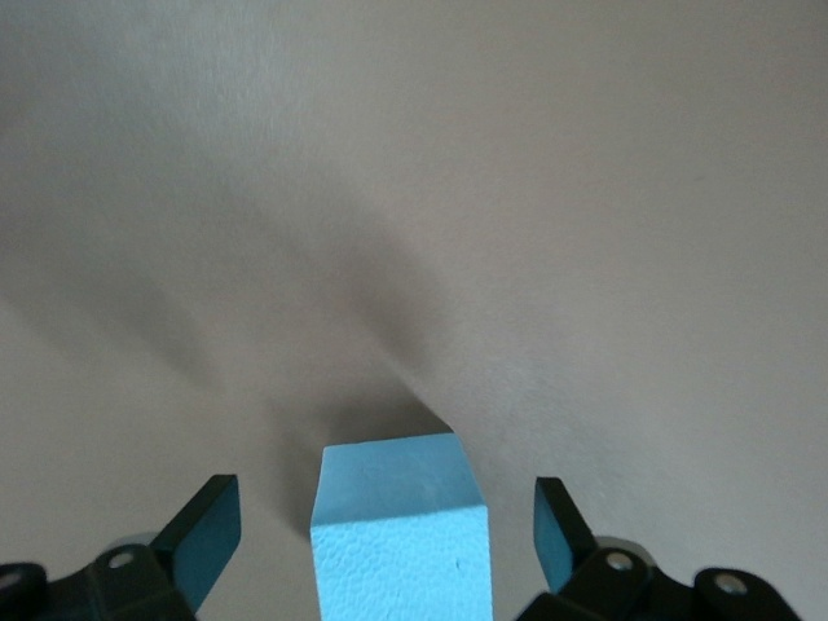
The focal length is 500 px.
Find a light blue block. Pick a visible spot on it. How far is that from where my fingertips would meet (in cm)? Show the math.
Where the fingertips would meet: pixel (386, 505), depth ≈ 16.4 cm
Light blue block: pixel (401, 516), depth ≈ 16.6 cm
Ahead = object depth - fingertip depth = 16.6 - 16.4 = 0.2 cm
Right of the fingertips ≈ 0.5 cm
Down from the fingertips ≈ 0.5 cm
Distance = √(ahead² + right² + down²) = √(0.2² + 0.5² + 0.5²) = 0.7 cm
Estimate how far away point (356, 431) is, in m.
0.22
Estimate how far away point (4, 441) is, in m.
0.21
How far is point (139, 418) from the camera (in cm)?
21.1
